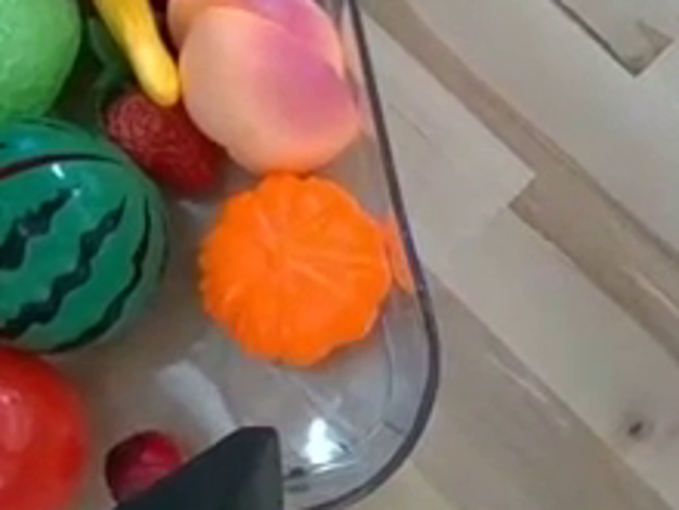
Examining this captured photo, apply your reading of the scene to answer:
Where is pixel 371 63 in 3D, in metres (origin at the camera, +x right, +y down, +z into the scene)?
(0.011, -0.060, 0.319)

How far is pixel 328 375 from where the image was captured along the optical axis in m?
0.30

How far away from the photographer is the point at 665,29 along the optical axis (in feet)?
1.01

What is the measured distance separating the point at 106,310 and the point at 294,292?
0.157 feet

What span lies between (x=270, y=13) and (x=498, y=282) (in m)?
0.10

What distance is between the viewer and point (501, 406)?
0.29 metres

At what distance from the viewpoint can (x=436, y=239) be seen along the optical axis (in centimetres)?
30.5

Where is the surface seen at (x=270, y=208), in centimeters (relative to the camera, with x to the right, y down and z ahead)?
(-1.8, -1.2, 27.3)

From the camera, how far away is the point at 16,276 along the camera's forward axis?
0.26 metres

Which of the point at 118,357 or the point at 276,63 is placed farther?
the point at 118,357

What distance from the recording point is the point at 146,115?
0.29 m

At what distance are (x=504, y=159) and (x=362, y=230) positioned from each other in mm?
59

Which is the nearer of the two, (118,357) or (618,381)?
(618,381)

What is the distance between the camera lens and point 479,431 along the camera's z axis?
11.45 inches

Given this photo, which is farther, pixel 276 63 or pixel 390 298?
pixel 390 298

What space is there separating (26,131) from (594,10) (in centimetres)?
17.2

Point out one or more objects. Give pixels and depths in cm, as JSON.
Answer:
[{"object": "peach-pink fruit", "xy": [266, 72], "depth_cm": 27.6}, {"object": "orange ridged fruit", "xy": [297, 264], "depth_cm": 26.9}, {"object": "green striped melon ball", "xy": [44, 236], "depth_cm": 25.4}]

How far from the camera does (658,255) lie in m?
0.29
